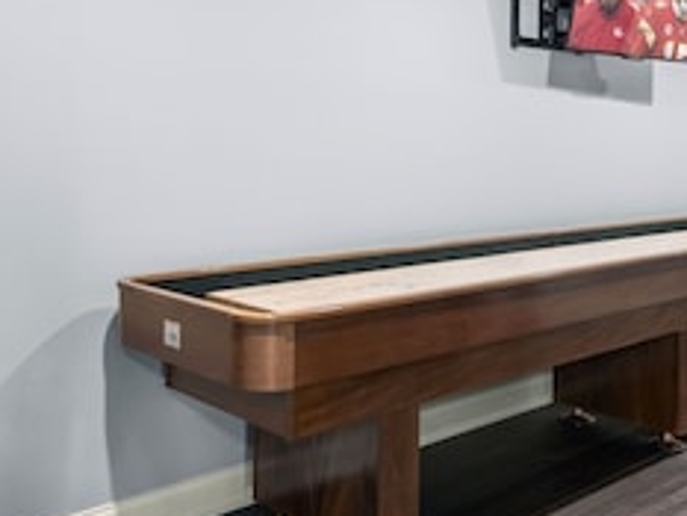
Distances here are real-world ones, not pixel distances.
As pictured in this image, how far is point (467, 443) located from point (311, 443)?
1084 millimetres

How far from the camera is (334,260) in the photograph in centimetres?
313

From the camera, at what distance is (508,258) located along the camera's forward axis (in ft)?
11.1

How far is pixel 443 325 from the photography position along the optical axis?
2.51 m

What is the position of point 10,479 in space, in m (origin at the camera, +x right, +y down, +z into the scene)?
(-0.95, 0.61, 2.59)

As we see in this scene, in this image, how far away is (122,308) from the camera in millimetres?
2684

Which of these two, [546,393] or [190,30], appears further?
[546,393]

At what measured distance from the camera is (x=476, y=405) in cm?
384

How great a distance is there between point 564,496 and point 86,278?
180 centimetres

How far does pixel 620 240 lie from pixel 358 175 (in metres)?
1.40

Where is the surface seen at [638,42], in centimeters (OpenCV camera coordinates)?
(147, -108, 412)

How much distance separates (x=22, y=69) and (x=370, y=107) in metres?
1.37

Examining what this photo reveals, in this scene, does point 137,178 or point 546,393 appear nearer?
point 137,178

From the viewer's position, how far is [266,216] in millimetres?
3095

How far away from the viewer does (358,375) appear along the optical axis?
2.36m

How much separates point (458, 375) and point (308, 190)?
96 centimetres

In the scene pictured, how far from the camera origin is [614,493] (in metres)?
3.15

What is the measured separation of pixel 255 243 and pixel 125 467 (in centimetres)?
83

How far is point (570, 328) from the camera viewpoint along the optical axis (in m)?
2.98

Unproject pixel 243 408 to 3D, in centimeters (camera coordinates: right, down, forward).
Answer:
(-27, 40, 246)
